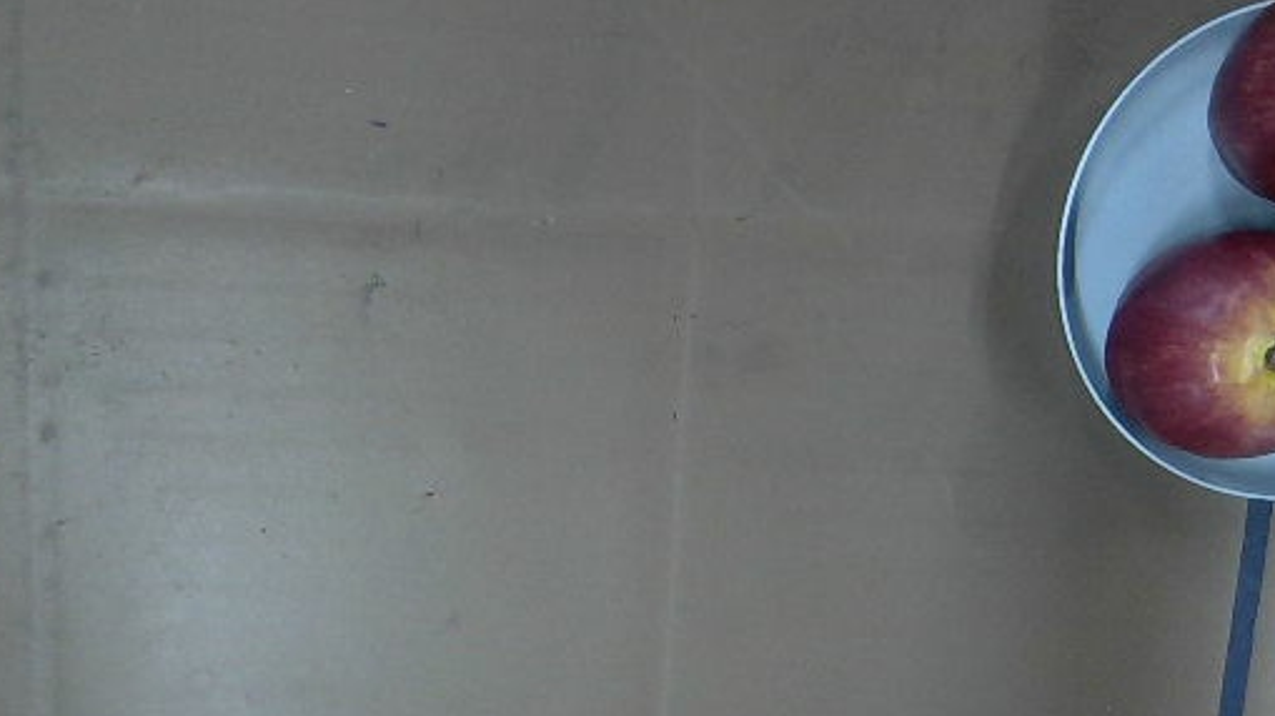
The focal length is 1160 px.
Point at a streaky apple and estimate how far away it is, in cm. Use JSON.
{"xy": [1238, 334], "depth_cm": 38.2}
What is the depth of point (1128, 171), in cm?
43.5
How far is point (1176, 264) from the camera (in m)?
0.407
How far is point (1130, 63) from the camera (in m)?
0.434
